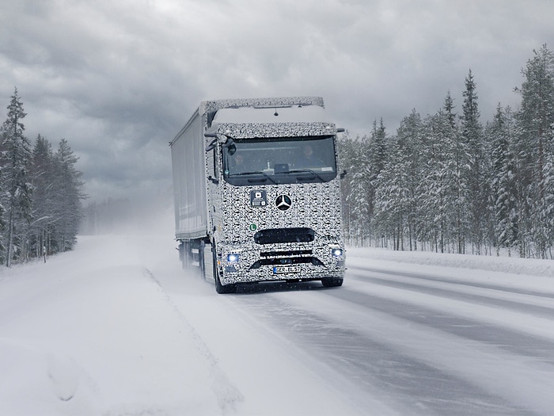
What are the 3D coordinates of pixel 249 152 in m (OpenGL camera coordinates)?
(-0.59, 1.20, -13.36)

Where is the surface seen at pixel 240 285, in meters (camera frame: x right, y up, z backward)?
(-0.98, -2.11, -16.73)

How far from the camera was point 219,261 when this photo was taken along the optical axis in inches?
530

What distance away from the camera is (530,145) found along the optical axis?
5034 centimetres

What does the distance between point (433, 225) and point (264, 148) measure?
49.6 meters

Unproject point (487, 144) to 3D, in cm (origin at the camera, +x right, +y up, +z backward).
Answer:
(2520, 756, -7362)

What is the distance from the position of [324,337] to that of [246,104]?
7443mm

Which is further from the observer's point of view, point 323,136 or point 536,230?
point 536,230

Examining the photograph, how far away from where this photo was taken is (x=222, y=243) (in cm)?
1330

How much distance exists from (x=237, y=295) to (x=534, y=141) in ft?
136

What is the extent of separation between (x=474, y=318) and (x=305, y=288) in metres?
6.34

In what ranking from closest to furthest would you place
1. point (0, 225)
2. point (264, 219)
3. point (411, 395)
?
point (411, 395), point (264, 219), point (0, 225)

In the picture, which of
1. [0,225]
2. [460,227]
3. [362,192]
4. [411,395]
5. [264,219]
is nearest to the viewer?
[411,395]

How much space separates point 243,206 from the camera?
13.2 metres

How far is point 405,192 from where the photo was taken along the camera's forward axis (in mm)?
65375

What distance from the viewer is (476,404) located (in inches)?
185

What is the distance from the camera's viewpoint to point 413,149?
239 ft

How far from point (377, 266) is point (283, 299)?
12949mm

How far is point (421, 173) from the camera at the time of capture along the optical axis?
2606 inches

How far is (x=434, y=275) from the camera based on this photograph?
19.0 meters

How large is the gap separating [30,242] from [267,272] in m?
72.7

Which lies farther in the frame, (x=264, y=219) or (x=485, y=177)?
(x=485, y=177)

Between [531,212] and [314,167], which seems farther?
[531,212]
